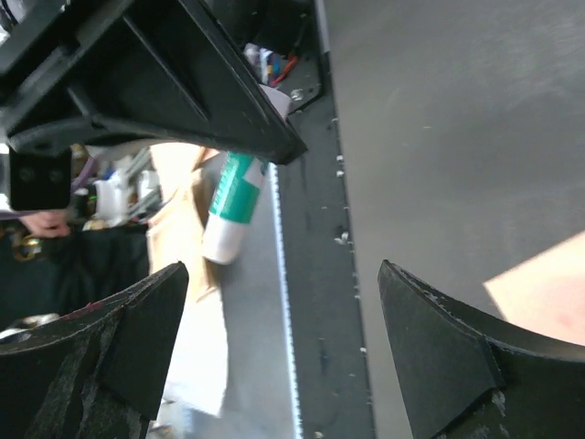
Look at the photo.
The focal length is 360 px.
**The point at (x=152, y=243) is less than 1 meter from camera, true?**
Yes.

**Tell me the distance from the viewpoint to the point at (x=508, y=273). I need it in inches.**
10.1 inches.

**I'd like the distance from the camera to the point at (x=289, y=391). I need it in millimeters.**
455 millimeters.

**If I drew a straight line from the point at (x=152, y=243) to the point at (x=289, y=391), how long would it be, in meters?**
0.468 meters.

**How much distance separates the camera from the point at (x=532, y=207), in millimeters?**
246 millimeters.

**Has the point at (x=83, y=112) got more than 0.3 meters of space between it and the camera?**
No.

